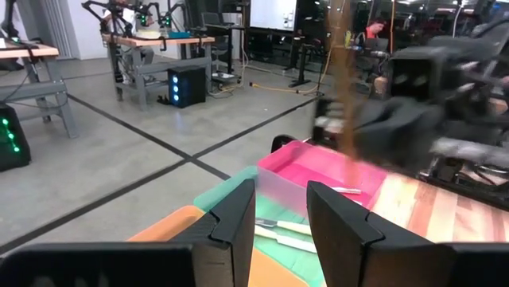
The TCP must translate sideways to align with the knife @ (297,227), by 0.067 m right.
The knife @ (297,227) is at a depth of 0.496 m.
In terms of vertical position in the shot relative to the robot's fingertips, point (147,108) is further up.
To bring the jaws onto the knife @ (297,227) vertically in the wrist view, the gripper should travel 0.261 m down.
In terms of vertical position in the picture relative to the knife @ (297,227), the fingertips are further up.
